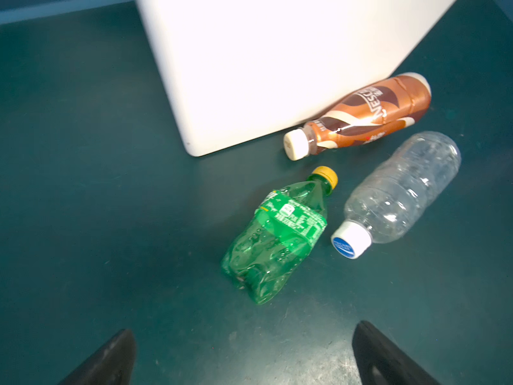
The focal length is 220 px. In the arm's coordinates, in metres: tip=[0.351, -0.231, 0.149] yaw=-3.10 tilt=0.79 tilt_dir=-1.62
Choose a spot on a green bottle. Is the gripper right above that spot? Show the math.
Green bottle: pixel (276, 239)
Spot straight below the gripper: (227, 305)
Offset right in the picture: about 0.044 m
Offset up in the picture: about 0.056 m
Picture right, in the arm's axes = (cos(yaw), sin(yaw)) = (cos(-3.10), sin(-3.10)) = (-0.999, -0.042)
Picture up, in the arm's axes = (-sin(yaw), cos(yaw)) = (0.042, -0.999)
Move = offset right * picture right + offset up * picture up = 0.044 * (-0.999, -0.042) + 0.056 * (0.042, -0.999) = (-0.042, -0.058) m
New position = tip + move = (0.351, -0.231) + (-0.042, -0.058) = (0.309, -0.289) m
Distance to move = sqrt((-0.042)^2 + (-0.058)^2) = 0.072 m
Lined up (within 0.02 m)? 0.072 >= 0.02, so no
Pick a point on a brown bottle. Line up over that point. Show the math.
Brown bottle: pixel (366, 116)
Spot straight below the gripper: (227, 305)
Offset right in the picture: about 0.147 m
Offset up in the picture: about 0.178 m
Picture right, in the arm's axes = (cos(yaw), sin(yaw)) = (cos(-3.10), sin(-3.10)) = (-0.999, -0.042)
Picture up, in the arm's axes = (-sin(yaw), cos(yaw)) = (0.042, -0.999)
Move = offset right * picture right + offset up * picture up = 0.147 * (-0.999, -0.042) + 0.178 * (0.042, -0.999) = (-0.139, -0.184) m
New position = tip + move = (0.351, -0.231) + (-0.139, -0.184) = (0.212, -0.415) m
Distance to move = sqrt((-0.139)^2 + (-0.184)^2) = 0.231 m
Lined up to begin with (within 0.02 m)? 0.231 >= 0.02, so no
